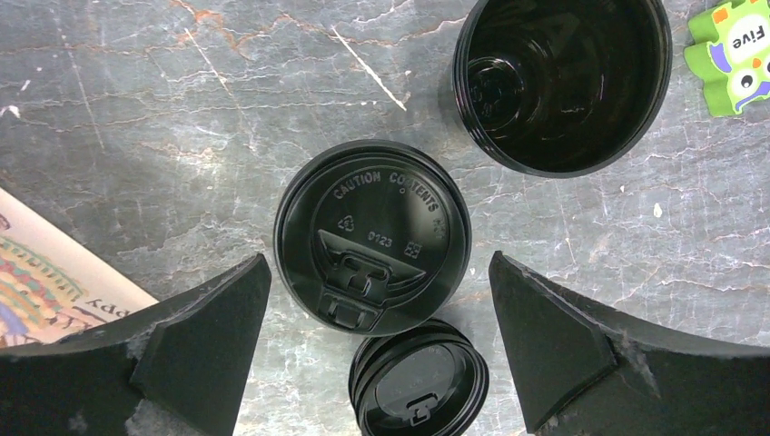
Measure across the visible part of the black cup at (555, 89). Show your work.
Physical size ~ 8.9 cm
Endpoints: (451, 89), (666, 89)
Apparent size = 666 - 451 = 215 px
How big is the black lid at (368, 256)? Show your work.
Physical size ~ 8.4 cm
Endpoints: (356, 333), (388, 141)
Apparent size = sqrt((388 - 356)**2 + (333 - 141)**2) = 195 px
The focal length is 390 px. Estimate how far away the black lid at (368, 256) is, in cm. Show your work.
Distance = focal length * physical size / apparent size = 390 * 8.4 / 195 = 16.8 cm
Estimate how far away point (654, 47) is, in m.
0.164
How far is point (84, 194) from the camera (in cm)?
25.2
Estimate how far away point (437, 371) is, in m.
0.264
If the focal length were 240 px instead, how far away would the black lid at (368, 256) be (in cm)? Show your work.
Distance = focal length * physical size / apparent size = 240 * 8.4 / 195 = 10.3 cm
